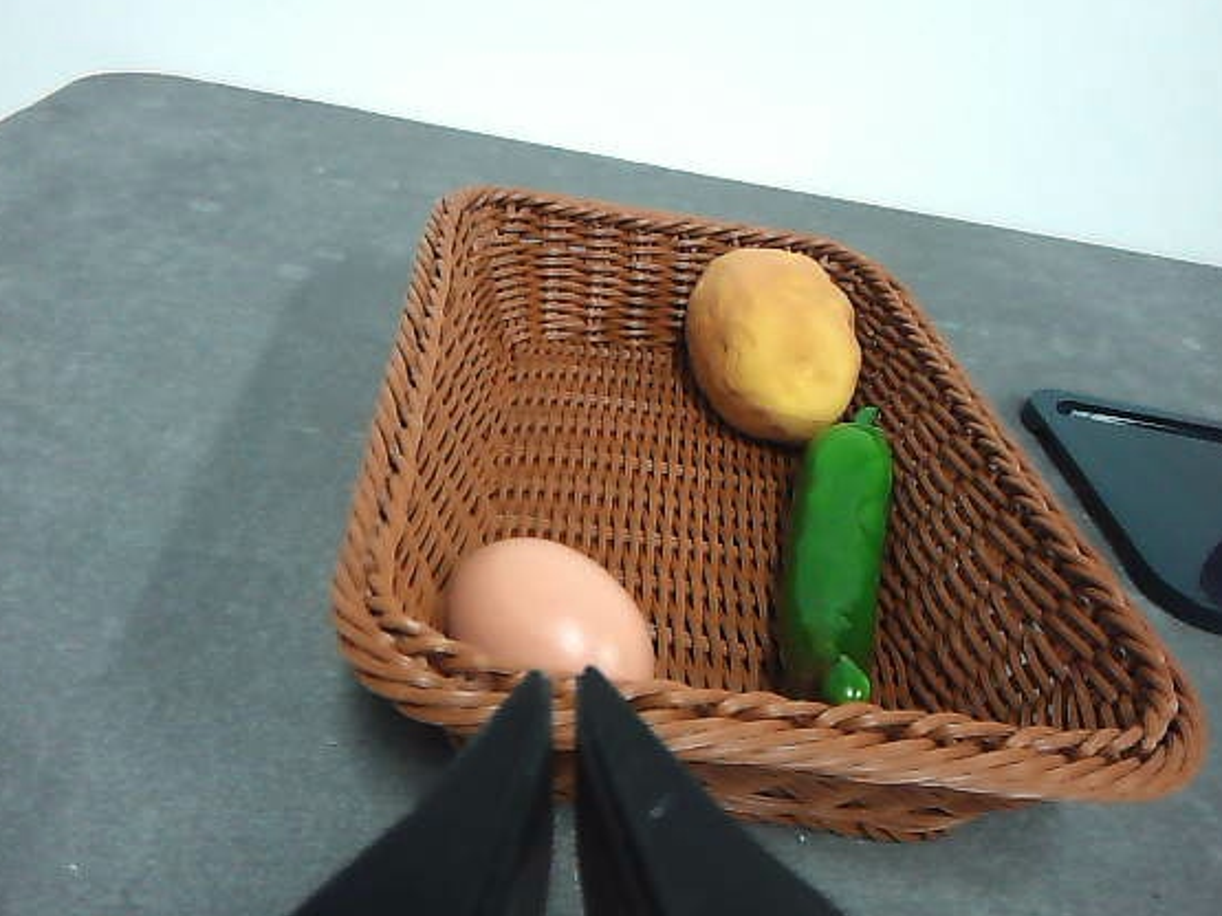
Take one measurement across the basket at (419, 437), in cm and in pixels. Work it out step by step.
Physical size ≈ 19.9 cm
Opposite edges: (373, 428), (1143, 617)
Apparent size = sqrt((1143 - 373)^2 + (617 - 428)^2) = 793 px
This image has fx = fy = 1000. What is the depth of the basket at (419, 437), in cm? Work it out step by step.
Distance = focal length * physical size / apparent size = 1000 * 19.9 / 793 = 25.1 cm
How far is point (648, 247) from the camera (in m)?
0.431
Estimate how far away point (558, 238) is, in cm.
42.8
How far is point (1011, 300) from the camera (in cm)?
61.0
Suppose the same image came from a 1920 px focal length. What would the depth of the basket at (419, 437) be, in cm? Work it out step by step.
Distance = focal length * physical size / apparent size = 1920 * 19.9 / 793 = 48.2 cm
